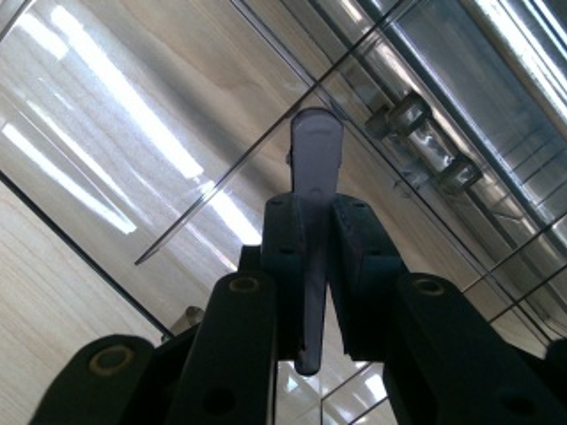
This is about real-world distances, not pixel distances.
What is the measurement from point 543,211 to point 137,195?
0.19 meters

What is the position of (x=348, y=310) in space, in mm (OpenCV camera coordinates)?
(13, 20, 79)

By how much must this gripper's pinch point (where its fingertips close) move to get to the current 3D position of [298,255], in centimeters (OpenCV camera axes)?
(-0.6, 0.2, -3.7)

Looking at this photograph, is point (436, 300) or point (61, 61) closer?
point (436, 300)

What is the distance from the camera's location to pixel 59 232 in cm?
18.5

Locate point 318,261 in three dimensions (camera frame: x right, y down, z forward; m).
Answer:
(0.009, 0.012, 0.097)

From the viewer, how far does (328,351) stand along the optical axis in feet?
0.63

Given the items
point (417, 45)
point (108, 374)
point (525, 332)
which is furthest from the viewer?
point (525, 332)

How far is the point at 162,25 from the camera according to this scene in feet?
0.55

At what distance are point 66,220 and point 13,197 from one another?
27 millimetres

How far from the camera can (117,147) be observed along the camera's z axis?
6.96 inches

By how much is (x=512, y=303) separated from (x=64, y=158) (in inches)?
8.82

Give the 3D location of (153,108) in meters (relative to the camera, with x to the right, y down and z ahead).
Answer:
(-0.059, -0.047, 0.173)

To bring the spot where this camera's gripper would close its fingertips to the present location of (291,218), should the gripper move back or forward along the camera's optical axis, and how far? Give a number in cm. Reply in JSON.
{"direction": "back", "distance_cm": 2.5}

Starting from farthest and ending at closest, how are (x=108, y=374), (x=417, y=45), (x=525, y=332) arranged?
(x=525, y=332)
(x=417, y=45)
(x=108, y=374)

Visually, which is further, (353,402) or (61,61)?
(353,402)

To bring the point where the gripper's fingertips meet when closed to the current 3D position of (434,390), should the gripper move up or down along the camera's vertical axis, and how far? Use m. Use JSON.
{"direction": "down", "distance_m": 0.017}

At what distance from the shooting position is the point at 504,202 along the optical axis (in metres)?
0.18

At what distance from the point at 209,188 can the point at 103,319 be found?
86mm

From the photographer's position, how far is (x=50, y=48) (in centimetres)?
17.0

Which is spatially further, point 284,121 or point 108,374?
point 284,121

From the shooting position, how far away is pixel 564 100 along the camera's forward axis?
0.17 meters

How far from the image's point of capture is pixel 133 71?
0.17m

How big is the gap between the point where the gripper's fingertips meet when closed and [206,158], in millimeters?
84

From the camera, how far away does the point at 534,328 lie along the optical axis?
0.19 m

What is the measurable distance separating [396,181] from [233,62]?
9.0 cm
